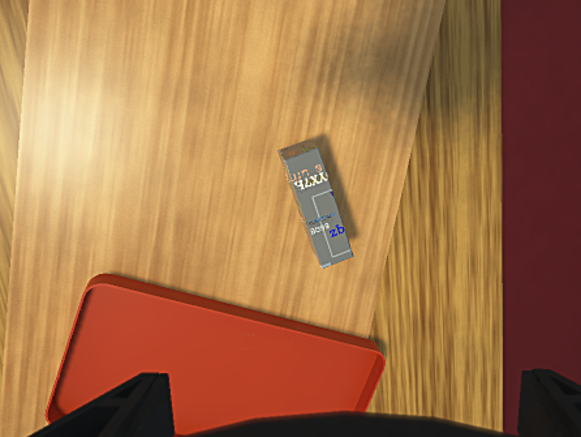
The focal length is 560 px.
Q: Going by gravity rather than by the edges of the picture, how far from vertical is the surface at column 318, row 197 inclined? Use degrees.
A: 90
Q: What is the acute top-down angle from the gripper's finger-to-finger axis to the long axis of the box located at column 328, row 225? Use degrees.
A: 74
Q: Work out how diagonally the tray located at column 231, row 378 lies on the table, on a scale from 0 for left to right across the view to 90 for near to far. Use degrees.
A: 20
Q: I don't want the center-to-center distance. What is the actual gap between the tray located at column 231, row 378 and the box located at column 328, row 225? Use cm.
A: 6
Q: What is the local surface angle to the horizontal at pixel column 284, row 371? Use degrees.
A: 0
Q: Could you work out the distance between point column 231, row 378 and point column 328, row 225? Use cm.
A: 15
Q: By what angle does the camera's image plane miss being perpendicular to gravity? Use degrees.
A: 19
